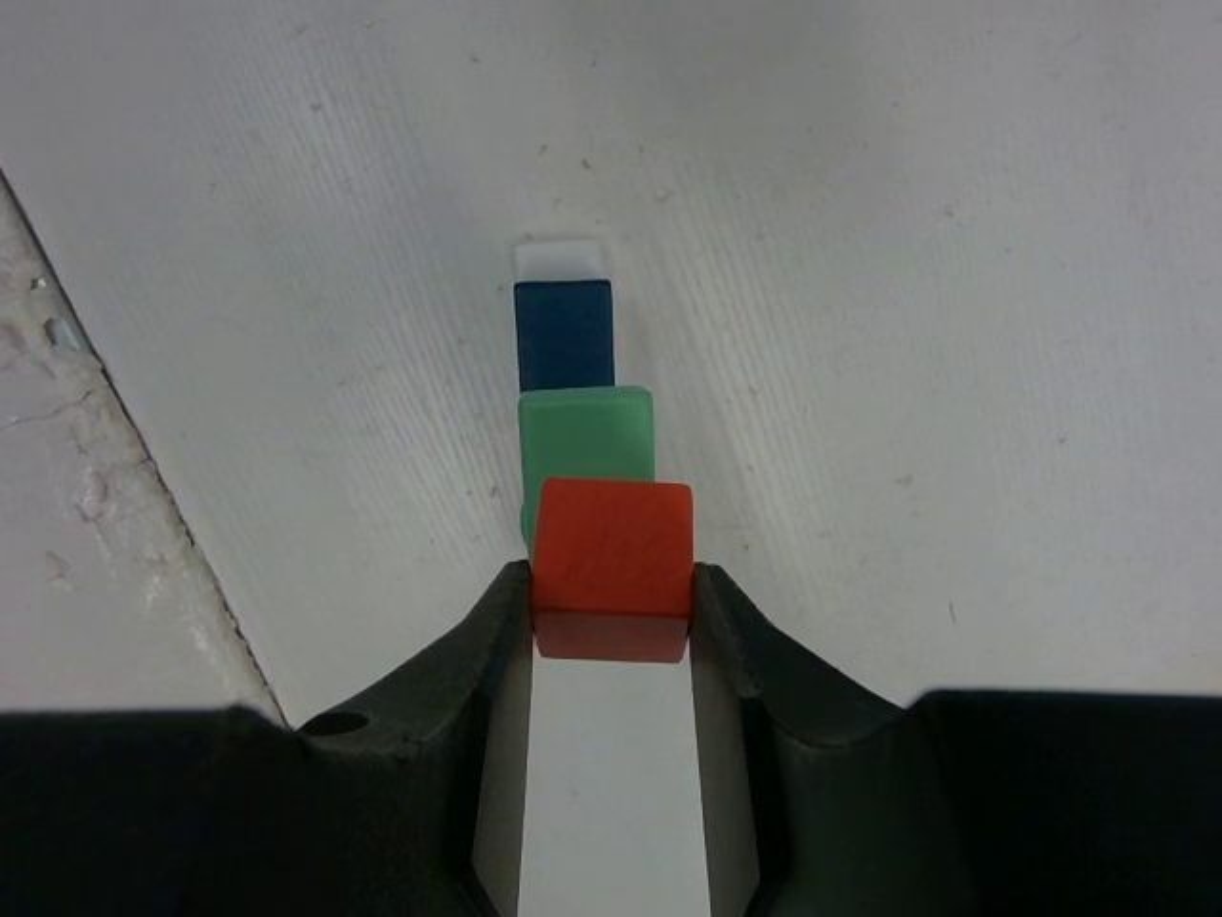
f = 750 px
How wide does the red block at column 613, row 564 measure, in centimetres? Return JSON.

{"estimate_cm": 3.0}

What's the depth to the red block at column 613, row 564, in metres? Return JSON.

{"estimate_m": 0.141}

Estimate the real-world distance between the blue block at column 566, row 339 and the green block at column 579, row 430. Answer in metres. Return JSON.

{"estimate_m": 0.079}

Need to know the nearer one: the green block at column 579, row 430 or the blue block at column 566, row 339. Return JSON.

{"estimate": "green block"}

